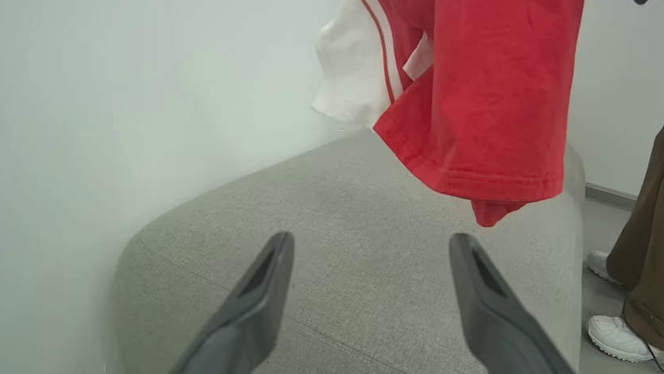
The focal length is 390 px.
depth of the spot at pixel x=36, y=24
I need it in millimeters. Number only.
415
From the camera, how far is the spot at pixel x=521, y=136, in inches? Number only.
10.2
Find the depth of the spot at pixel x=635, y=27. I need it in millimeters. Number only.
1219
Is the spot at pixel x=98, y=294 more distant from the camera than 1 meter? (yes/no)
no
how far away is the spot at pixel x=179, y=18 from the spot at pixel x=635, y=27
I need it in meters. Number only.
1.399
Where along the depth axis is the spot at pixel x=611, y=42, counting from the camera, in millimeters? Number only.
1268
